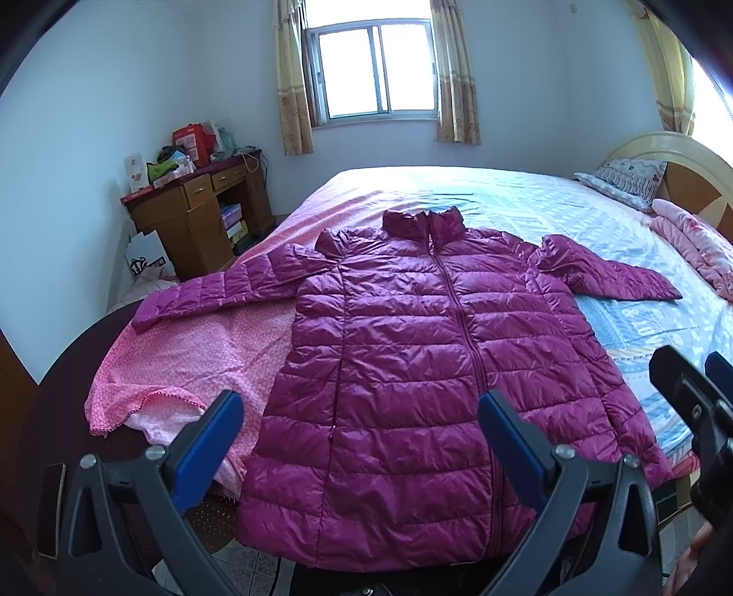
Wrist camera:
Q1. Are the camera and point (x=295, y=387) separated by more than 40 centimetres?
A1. no

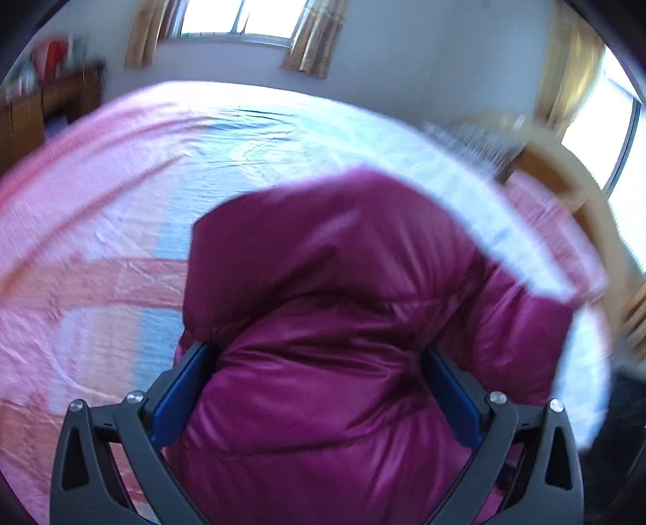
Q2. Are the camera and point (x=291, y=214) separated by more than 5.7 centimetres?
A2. yes

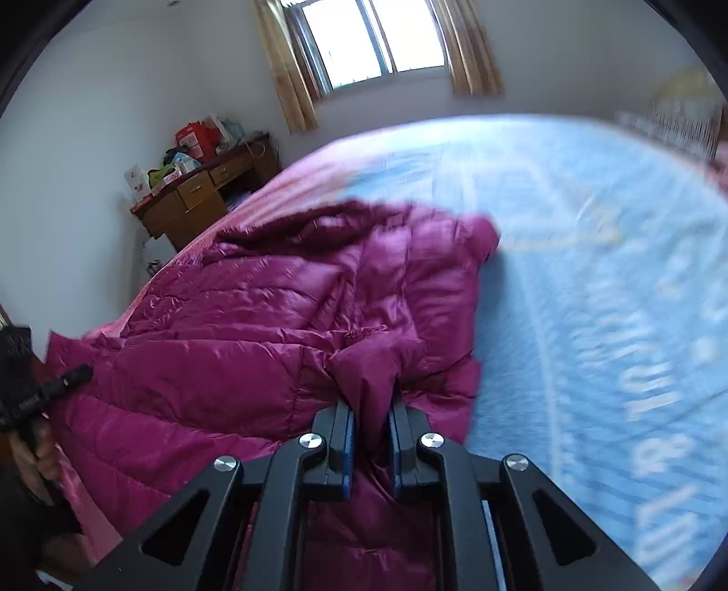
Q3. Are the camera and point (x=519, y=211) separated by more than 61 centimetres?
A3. no

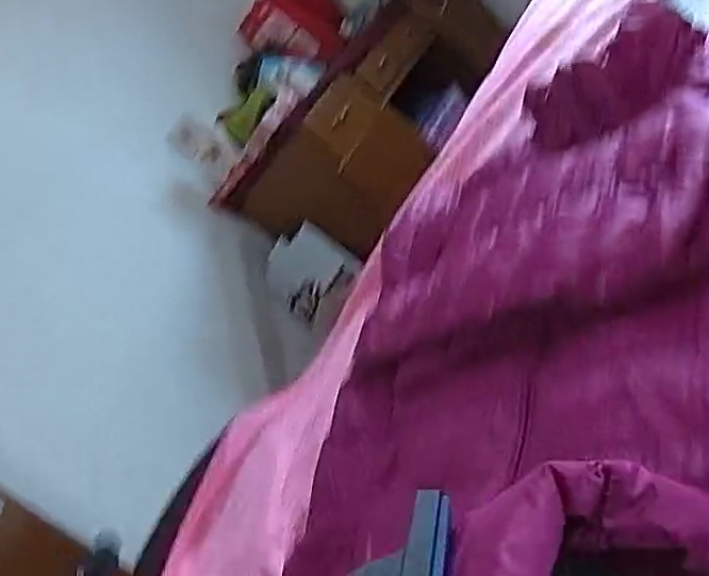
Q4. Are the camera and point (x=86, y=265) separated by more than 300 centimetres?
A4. no

